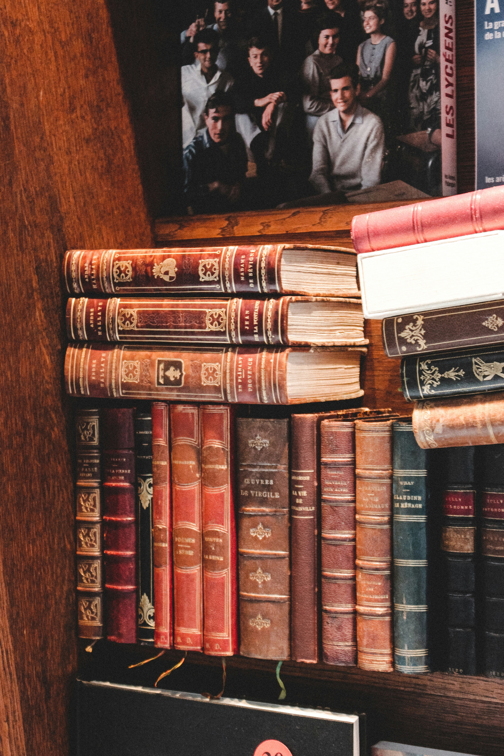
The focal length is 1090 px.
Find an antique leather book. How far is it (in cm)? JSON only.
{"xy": [215, 372], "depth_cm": 80.3}
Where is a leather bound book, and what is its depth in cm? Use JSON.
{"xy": [218, 321], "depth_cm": 80.4}
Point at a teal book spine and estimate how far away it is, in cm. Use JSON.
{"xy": [410, 552], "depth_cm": 77.7}
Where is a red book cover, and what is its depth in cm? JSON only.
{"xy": [218, 529], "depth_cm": 82.1}
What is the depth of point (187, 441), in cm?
82.8
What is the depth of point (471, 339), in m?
0.734
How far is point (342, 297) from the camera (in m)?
0.845
